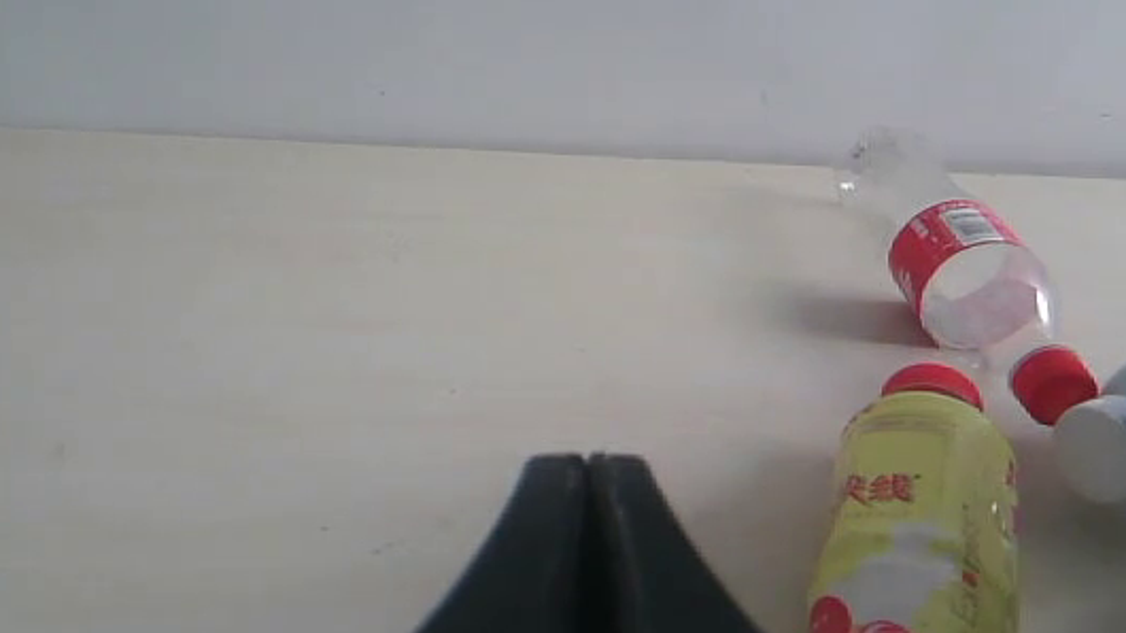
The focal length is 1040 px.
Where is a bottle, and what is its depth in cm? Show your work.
Location: (916, 572)
Edge pixels: (813, 589), (1017, 586)
Apparent size = √((1017 − 813)² + (589 − 586)²) = 204 px
Physical size ≈ 6.2 cm
Distance = focal length × physical size ÷ apparent size = 1040 × 6.2 ÷ 204 = 31.6 cm
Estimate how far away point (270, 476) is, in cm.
40.4
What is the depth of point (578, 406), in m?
0.460
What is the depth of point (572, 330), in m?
0.512
